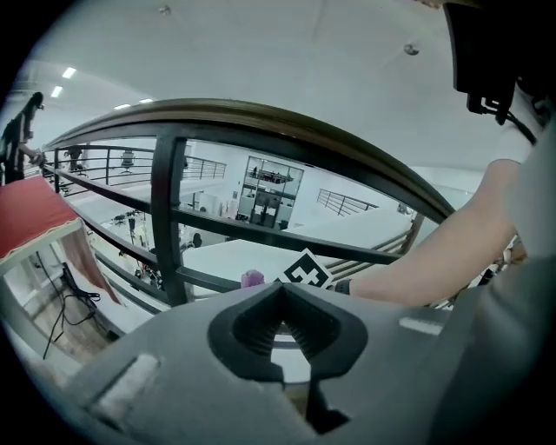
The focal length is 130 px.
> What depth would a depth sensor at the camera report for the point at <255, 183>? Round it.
about 7.7 meters
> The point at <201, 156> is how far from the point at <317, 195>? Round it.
about 6.4 meters
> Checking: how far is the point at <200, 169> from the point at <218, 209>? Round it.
about 3.1 meters
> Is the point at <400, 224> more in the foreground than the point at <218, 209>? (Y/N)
Y
